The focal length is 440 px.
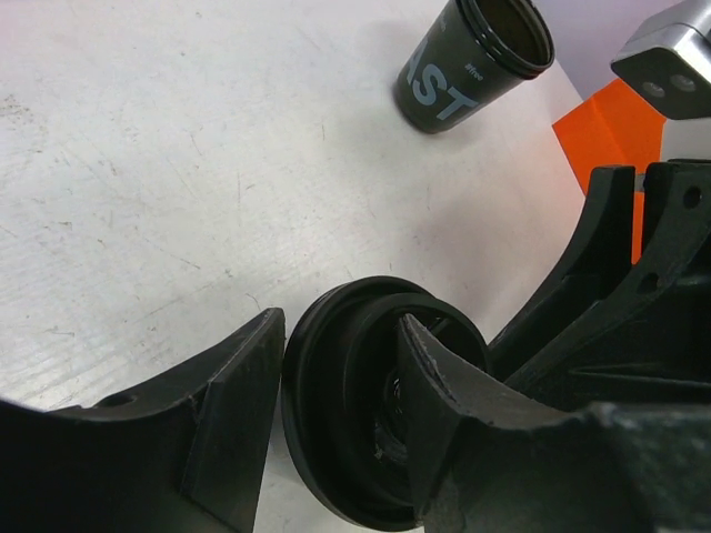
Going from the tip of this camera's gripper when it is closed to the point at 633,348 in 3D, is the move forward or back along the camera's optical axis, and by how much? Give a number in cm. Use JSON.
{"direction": "forward", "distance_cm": 2.0}

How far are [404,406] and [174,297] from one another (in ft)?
0.483

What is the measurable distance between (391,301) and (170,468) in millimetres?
100

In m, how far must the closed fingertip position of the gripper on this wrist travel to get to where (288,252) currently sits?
0.124

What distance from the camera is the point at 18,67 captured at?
0.218 metres

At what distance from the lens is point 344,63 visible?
13.85 inches

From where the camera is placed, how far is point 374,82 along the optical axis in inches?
14.31

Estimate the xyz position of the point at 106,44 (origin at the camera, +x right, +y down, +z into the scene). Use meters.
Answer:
(-0.141, -0.130, 0.247)

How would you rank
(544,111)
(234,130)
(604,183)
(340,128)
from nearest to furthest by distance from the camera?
(604,183), (234,130), (340,128), (544,111)

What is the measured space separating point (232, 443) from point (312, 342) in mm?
50

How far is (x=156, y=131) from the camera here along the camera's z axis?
0.247 meters

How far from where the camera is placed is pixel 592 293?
0.205 meters

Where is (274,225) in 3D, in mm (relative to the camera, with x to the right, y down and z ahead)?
(-48, -28, 267)

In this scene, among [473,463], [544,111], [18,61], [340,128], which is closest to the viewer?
[473,463]

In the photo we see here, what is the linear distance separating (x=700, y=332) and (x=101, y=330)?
0.249m

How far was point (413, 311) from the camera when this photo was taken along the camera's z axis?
0.523ft

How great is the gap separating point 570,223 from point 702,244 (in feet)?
1.061

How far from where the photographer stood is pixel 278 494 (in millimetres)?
216

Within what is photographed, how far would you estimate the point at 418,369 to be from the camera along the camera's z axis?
0.323 feet

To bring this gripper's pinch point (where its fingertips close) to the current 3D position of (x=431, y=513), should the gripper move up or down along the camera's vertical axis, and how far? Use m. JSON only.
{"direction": "down", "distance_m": 0.029}

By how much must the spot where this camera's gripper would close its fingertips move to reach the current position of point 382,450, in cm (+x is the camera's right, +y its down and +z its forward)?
(1.4, 3.8, -1.4)

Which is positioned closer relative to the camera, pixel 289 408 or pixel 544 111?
pixel 289 408

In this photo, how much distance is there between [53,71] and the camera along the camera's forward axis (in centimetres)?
22.7

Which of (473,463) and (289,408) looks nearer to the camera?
(473,463)

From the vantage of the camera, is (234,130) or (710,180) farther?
(234,130)

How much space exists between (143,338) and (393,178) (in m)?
0.210

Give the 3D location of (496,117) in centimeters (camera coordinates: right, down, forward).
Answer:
(14.8, -16.0, 45.0)
